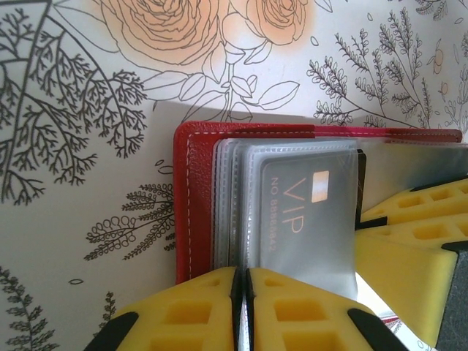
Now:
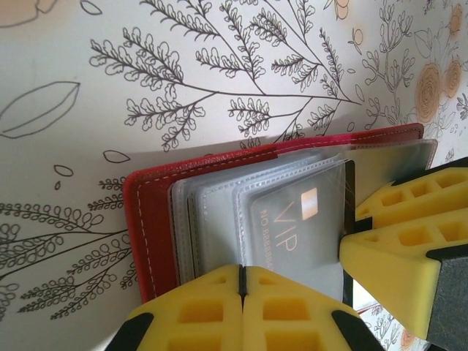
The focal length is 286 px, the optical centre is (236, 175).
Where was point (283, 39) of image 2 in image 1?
[401, 81]
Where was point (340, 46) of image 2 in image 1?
[432, 93]
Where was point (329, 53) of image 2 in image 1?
[425, 96]
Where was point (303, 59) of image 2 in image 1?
[410, 97]
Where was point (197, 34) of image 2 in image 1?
[358, 67]
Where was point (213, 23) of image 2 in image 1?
[367, 62]
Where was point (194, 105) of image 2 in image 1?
[348, 114]
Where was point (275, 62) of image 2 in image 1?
[394, 95]
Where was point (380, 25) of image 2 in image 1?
[459, 82]
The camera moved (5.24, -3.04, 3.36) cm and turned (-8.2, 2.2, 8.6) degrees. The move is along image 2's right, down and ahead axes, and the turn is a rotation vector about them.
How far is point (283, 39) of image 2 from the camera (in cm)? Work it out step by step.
In image 1: (401, 81)
Lens distortion: small
Without the rotation = (401, 81) rotated by (8.2, -2.2, -8.6) degrees = (377, 11)
Disparity in x = 377 - 283 = 94 px
Pixels from centre = 377 - 236 = 141 px
Depth = (focal length × move right - pixels from centre × move ahead) / disparity = (286 × 5.24 - 141 × 3.36) / 94 = (1498.64 - 473.76) / 94 = 1024.88 / 94 = 10.9 cm
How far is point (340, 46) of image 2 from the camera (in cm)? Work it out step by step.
In image 1: (432, 93)
Lens distortion: small
Without the rotation = (432, 93) rotated by (8.2, -2.2, -8.6) degrees = (410, 20)
Disparity in x = 410 - 340 = 70 px
Pixels from centre = 410 - 236 = 174 px
Depth = (focal length × move right - pixels from centre × move ahead) / disparity = (286 × 5.24 - 174 × 3.36) / 70 = (1498.64 - 584.64) / 70 = 914 / 70 = 13.1 cm
